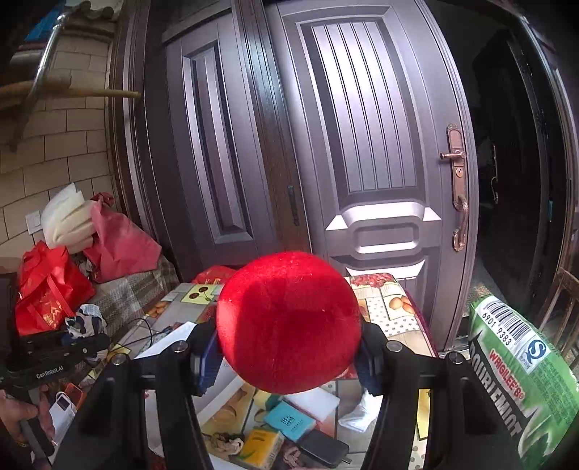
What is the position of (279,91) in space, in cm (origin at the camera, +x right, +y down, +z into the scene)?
(-2.8, -54.3, 65.3)

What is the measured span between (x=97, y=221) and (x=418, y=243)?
129.3 centimetres

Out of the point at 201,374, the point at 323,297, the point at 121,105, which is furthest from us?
the point at 121,105

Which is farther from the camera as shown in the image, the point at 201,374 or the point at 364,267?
the point at 364,267

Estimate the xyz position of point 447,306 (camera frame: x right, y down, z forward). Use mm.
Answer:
(839, 323, 914)

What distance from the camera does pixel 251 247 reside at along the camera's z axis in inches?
41.03

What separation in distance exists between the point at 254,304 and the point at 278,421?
0.325 metres

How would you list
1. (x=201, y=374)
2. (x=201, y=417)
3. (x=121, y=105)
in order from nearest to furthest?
(x=201, y=374) → (x=201, y=417) → (x=121, y=105)

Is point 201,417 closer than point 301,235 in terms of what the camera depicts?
Yes

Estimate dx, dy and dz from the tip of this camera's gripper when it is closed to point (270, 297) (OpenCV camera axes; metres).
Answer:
(-0.008, -0.016, -0.043)

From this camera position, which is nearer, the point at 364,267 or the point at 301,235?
the point at 301,235

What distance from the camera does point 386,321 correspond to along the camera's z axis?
49.5cm

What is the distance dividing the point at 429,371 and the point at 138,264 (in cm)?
91.6

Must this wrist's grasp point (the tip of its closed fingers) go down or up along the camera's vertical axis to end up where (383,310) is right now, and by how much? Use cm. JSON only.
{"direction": "down", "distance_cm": 13.7}

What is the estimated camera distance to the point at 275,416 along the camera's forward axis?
0.944 feet

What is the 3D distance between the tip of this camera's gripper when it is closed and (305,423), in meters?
0.283

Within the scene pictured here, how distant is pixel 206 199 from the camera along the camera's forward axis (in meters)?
1.011

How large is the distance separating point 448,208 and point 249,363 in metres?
1.009

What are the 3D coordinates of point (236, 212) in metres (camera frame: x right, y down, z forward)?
(-0.233, -0.151, 0.999)

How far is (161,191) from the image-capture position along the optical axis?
2.881 feet

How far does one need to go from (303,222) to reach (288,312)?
2.405 ft

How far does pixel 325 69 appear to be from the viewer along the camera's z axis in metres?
0.688

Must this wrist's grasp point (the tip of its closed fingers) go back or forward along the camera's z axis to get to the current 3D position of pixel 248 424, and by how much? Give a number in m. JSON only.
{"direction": "forward", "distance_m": 0.168}

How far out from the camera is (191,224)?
1.080 meters

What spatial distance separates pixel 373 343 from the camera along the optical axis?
0.260 ft

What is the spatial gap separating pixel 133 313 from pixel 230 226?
59.6 cm

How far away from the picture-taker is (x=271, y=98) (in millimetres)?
667
